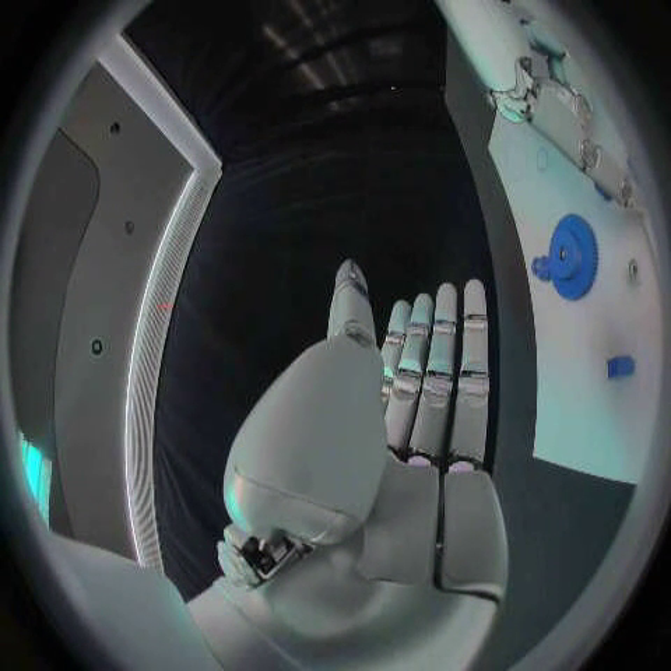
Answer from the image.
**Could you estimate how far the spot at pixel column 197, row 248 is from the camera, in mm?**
It's 1038 millimetres away.

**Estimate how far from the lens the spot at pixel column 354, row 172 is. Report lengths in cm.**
Around 74.2 centimetres.

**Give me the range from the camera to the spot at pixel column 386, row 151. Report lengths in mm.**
Estimated at 712 millimetres.

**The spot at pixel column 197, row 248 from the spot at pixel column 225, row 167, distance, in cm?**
Looks like 82.0 centimetres.

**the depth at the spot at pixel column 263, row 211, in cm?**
87.0 centimetres.

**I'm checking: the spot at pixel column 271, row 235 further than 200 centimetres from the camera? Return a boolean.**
False

